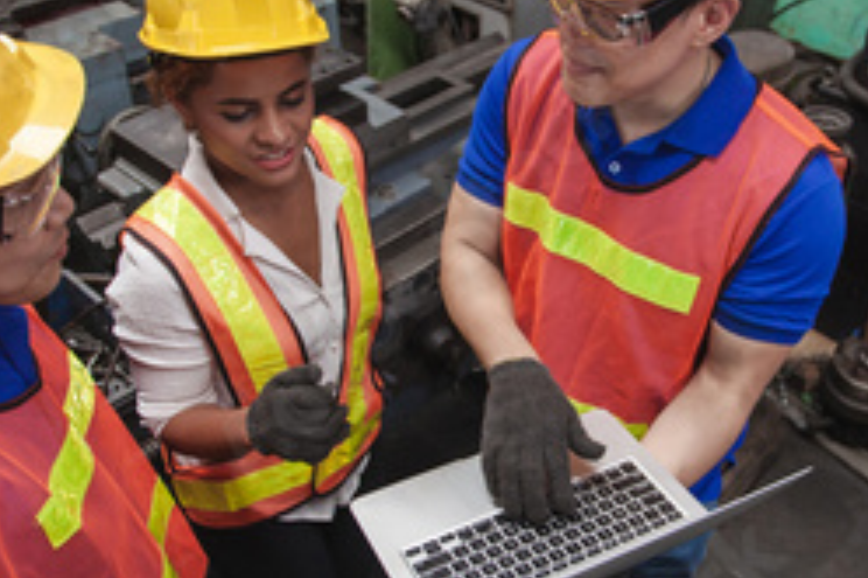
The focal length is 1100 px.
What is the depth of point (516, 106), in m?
1.40
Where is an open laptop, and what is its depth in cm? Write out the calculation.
Location: (530, 558)
Edges: (383, 562), (810, 471)
Size in pixels = sqrt((810 - 383)**2 + (562 - 471)**2) = 437 px
True size ~ 46.1 cm
Depth = focal length * true size / size in pixels = 1100 * 46.1 / 437 = 116.0 cm
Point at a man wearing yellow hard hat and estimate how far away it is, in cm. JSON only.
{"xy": [631, 211], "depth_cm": 128.6}
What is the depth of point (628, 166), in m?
1.29
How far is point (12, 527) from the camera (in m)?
0.99
